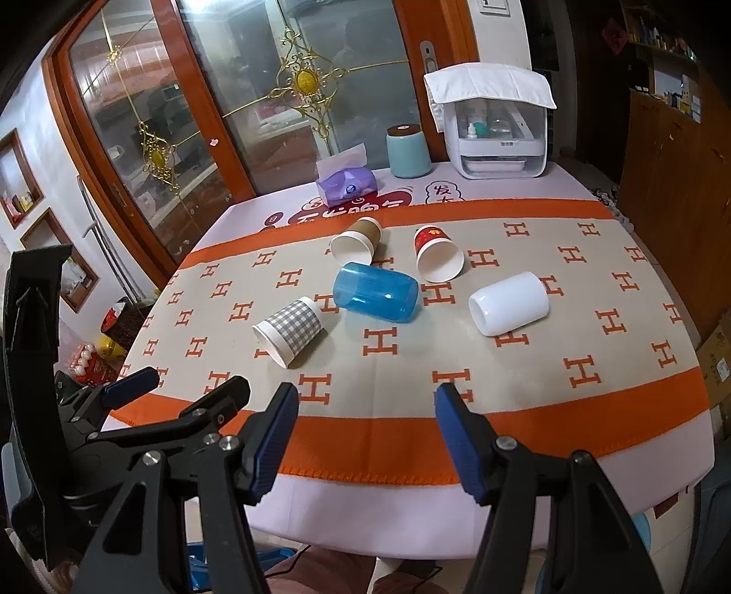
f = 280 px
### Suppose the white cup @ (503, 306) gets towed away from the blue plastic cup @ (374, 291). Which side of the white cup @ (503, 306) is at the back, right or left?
left

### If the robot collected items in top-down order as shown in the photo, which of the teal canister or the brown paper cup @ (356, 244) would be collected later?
the brown paper cup

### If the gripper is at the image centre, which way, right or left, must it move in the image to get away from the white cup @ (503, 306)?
left

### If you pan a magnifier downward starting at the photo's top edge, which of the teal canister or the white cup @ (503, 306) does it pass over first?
the teal canister

